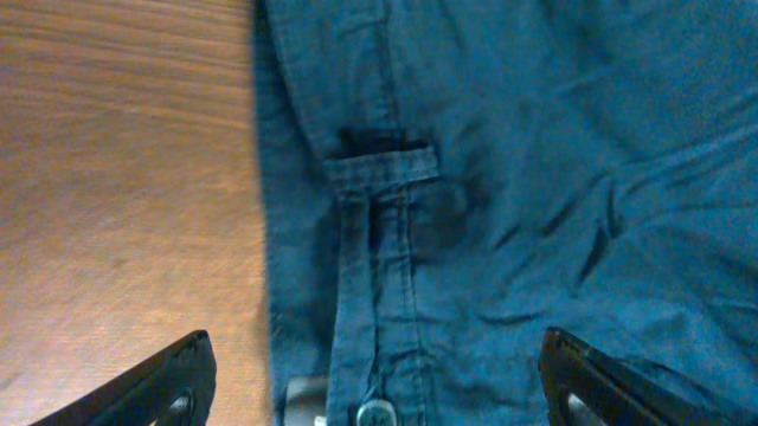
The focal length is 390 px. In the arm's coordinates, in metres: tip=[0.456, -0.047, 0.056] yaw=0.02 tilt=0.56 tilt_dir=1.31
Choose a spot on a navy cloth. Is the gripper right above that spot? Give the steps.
Navy cloth: pixel (509, 141)
Spot straight below the gripper: (353, 310)
Offset right in the image ≈ 0.067 m
Offset up in the image ≈ 0.072 m
Image right, in the arm's axes = (cos(yaw), sin(yaw)) = (cos(0.02), sin(0.02)) = (1.000, 0.020)
Image up, in the arm's axes = (-sin(yaw), cos(yaw)) = (-0.020, 1.000)
Move = offset right × image right + offset up × image up = 0.067 × (1.000, 0.020) + 0.072 × (-0.020, 1.000) = (0.066, 0.073) m
Target = tip + move = (0.456, -0.047) + (0.066, 0.073) = (0.522, 0.026) m
Length of the move = √(0.066² + 0.073²) = 0.098 m
Lined up (within 0.02 m)? 0.098 ≥ 0.02, so no
